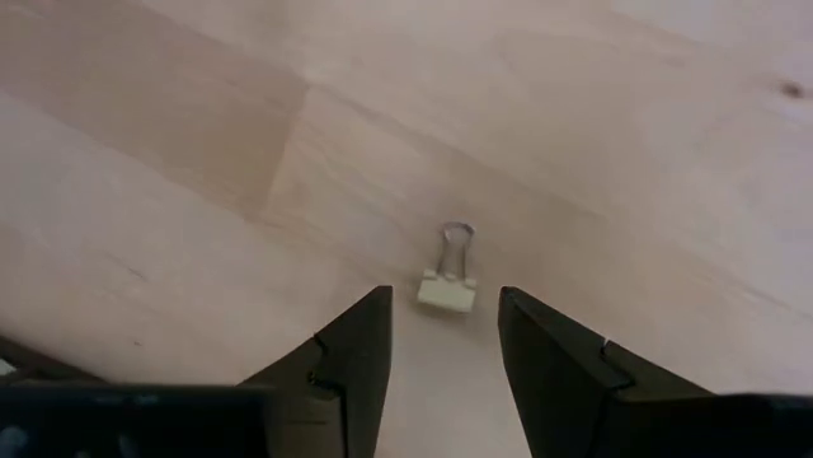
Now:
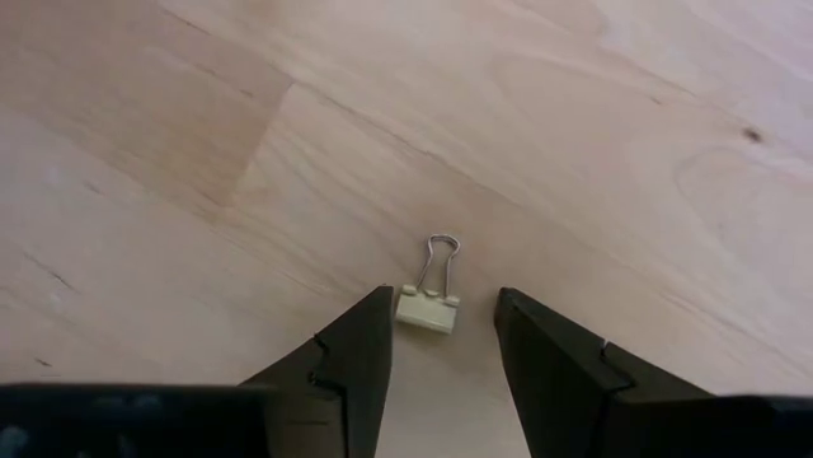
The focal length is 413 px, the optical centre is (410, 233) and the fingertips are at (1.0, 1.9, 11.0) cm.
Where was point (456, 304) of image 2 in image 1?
[474, 286]
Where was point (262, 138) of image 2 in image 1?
[287, 141]
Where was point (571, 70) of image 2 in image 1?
[579, 41]
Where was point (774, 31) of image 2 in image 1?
out of view
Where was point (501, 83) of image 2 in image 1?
[507, 64]
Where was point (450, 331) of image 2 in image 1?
[470, 310]
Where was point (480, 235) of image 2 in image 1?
[497, 219]
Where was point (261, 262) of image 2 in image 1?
[297, 254]
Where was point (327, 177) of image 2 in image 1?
[348, 173]
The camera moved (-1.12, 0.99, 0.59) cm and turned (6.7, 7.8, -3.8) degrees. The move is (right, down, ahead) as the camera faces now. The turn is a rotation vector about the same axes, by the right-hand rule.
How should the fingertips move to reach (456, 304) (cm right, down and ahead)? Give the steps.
Same point in image 1: (474, 286)
Lens distortion: small
With the camera's turn undone = (474, 286) rotated by (-6.7, -7.8, 3.8) degrees = (413, 338)
Shift in x = 413 - 456 = -43 px
Pixels from centre = 413 - 410 = 3 px
Depth = (focal length * move right - pixels from centre * move ahead) / shift = (413 * (-1.12) - 3 * 0.59) / (-43) = (-462.56 - 1.77) / (-43) = -464.33 / (-43) = 10.8 cm
Right of the camera = (x - centre x) * depth / focal length = (456 - 410) * 10.8 / 413 = 1.2 cm
Down from the camera = (y - centre y) * depth / focal length = (304 - 233) * 10.8 / 413 = 1.9 cm
From the fingertips = (right, down, depth) - fingertips = (1.2, 1.9, 10.8) - (1.0, 1.9, 11.0) = (0.2, 0.0, -0.2) cm
Would the fingertips close on that exact spot? yes
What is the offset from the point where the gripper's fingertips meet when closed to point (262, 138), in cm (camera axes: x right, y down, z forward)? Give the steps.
Same point in image 1: (287, 141)
Lens distortion: small
With the camera's turn undone = (287, 141) rotated by (-6.7, -7.8, 3.8) degrees = (231, 177)
Shift in y = 177 - 138 = 39 px
Pixels from centre = 177 - 233 = -56 px
Depth = (focal length * move down - pixels from centre * move ahead) / shift = (413 * 0.99 - (-56) * 0.59) / 39 = (408.87 - (-33.04)) / 39 = 441.91 / 39 = 11.3 cm
Right of the camera = (x - centre x) * depth / focal length = (262 - 410) * 11.3 / 413 = -4.0 cm
Down from the camera = (y - centre y) * depth / focal length = (138 - 233) * 11.3 / 413 = -2.6 cm
From the fingertips = (right, down, depth) - fingertips = (-4.0, -2.6, 11.3) - (1.0, 1.9, 11.0) = (-5.0, -4.5, 0.3) cm
Would the fingertips close on that exact spot? no
